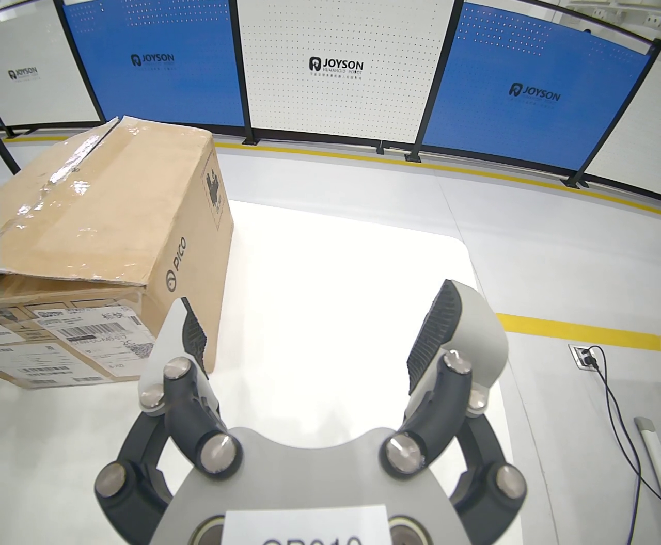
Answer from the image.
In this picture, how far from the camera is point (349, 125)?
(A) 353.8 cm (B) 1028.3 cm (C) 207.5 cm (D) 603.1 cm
(C)
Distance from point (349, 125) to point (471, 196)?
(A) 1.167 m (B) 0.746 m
(A)
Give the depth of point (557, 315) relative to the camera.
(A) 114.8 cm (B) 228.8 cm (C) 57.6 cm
(A)
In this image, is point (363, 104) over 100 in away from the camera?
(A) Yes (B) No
(B)
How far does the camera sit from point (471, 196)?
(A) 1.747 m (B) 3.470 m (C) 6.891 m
(A)
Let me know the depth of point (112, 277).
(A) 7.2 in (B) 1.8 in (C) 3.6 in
(A)
